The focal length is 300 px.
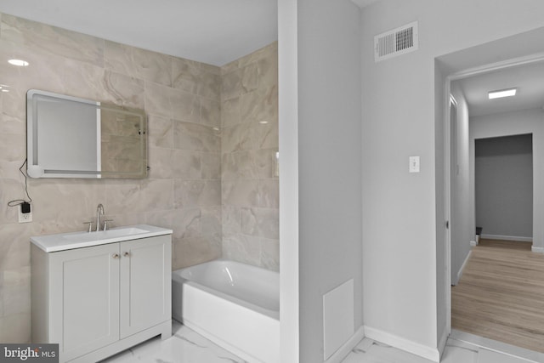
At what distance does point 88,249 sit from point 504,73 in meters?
4.36

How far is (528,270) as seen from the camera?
3.95 m

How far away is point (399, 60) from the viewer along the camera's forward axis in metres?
2.14

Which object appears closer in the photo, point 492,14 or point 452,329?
point 492,14

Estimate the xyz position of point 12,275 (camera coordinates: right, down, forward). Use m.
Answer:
(-1.87, 0.68, 2.13)

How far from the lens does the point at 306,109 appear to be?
5.81 ft

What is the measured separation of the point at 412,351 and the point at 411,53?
6.86 ft

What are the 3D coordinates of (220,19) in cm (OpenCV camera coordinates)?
(-41, -130, 239)

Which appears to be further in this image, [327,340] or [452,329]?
[452,329]

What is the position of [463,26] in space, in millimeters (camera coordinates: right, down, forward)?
(1203, -971, 1864)

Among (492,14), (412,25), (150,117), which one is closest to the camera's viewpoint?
(492,14)

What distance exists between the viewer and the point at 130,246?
217cm

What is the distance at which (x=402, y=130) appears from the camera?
2.13m

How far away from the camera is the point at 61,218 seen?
2.34 meters

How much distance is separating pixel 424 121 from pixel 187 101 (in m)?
2.27

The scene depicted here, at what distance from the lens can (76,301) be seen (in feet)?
6.31

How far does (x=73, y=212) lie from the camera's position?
7.86ft

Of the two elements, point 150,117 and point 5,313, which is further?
point 150,117

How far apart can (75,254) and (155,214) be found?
988mm

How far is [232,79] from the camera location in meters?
3.32

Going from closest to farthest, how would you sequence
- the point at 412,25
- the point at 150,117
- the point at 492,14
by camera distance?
the point at 492,14 → the point at 412,25 → the point at 150,117

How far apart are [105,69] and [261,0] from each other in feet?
4.81

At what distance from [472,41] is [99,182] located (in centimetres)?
294
